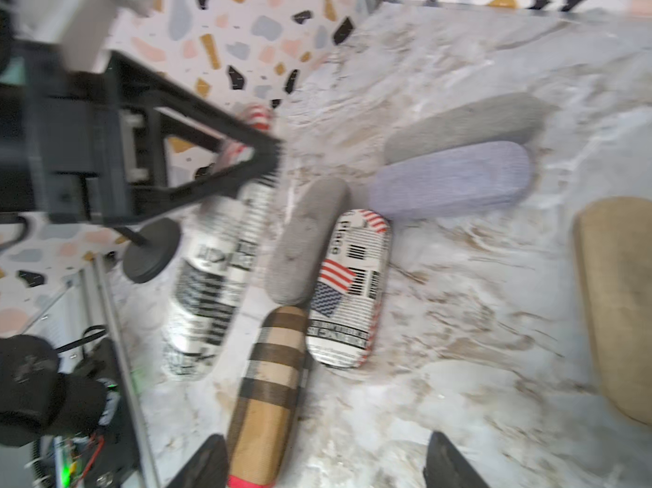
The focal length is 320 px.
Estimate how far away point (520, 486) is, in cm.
21.7
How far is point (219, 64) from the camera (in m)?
0.555
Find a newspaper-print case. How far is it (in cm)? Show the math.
Location: (347, 300)
Edge pixels: (334, 367), (362, 209)
Size in pixels = √((362 − 334)² + (367 − 209)²) = 160 px
True size ≈ 15.8 cm
Distance = focal length × true size ÷ size in pixels = 320 × 15.8 ÷ 160 = 31.6 cm
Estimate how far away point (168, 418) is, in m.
0.363
